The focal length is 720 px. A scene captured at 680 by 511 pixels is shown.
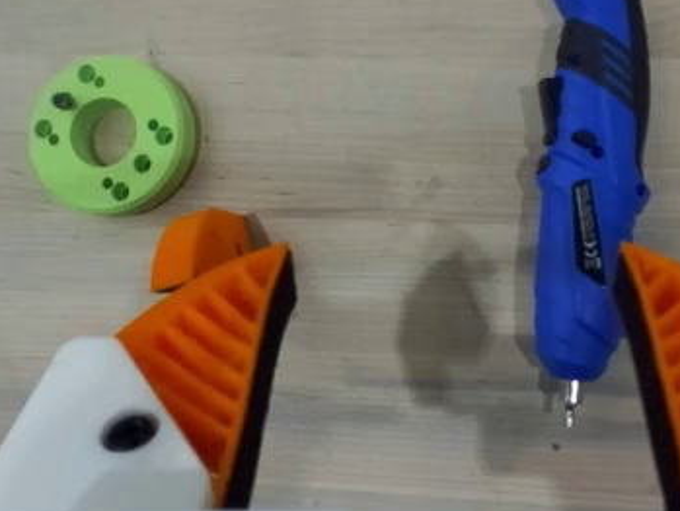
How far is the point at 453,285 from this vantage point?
381 mm

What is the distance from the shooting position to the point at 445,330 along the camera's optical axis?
37.8 centimetres

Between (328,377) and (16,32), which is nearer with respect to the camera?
(328,377)

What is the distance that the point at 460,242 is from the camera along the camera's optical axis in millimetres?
383

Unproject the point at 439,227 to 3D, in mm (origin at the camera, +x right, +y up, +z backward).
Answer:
(54, 15, -387)

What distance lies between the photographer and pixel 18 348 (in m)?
0.430

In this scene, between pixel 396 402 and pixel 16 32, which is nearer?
pixel 396 402

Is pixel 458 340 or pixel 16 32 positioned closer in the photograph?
pixel 458 340

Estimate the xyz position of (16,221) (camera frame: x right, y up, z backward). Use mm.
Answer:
(-183, 20, -443)

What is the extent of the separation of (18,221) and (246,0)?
18.3 centimetres

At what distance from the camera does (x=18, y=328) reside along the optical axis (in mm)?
432

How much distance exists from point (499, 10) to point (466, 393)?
215mm

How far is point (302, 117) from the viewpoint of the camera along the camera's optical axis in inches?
16.27

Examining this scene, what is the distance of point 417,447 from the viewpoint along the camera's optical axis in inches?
14.69

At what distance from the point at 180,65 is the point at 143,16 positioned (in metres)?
0.041

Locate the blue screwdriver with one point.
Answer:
[589,192]

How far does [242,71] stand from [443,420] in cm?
22.8

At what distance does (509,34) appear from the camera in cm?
39.6
